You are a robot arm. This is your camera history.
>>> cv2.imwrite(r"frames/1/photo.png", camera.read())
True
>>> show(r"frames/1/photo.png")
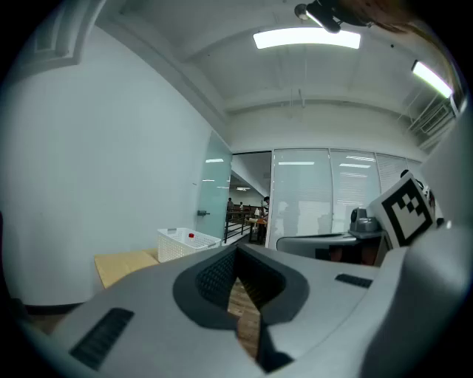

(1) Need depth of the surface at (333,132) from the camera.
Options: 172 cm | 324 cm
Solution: 172 cm
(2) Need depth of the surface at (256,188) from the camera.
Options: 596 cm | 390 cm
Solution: 390 cm
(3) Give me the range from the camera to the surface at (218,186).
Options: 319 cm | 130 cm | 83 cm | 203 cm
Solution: 203 cm
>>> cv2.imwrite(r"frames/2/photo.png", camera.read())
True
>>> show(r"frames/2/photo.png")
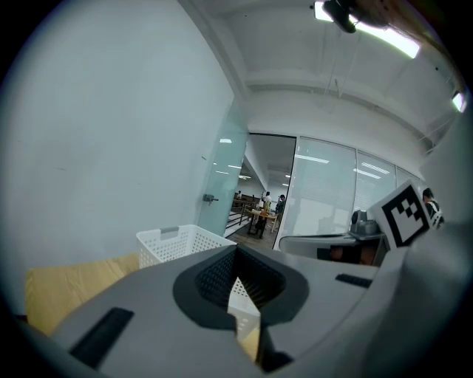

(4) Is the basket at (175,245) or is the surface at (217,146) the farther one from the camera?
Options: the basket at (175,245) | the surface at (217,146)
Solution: the surface at (217,146)
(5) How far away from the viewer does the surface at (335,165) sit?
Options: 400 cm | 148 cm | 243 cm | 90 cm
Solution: 148 cm
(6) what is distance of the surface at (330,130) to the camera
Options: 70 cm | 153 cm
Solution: 153 cm
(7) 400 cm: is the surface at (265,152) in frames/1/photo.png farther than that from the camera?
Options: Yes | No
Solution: No
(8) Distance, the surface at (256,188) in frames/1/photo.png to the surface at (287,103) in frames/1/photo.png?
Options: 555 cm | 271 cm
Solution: 271 cm
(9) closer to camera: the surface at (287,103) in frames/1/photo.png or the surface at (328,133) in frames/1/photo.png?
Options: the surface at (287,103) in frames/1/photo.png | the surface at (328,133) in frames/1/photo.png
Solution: the surface at (328,133) in frames/1/photo.png
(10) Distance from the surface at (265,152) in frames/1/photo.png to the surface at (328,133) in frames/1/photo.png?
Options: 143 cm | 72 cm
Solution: 143 cm
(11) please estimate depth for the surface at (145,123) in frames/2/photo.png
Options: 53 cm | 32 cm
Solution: 53 cm
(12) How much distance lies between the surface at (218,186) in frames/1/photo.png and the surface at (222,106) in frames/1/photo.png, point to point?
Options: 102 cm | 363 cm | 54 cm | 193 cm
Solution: 193 cm
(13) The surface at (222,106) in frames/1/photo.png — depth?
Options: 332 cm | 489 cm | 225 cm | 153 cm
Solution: 225 cm
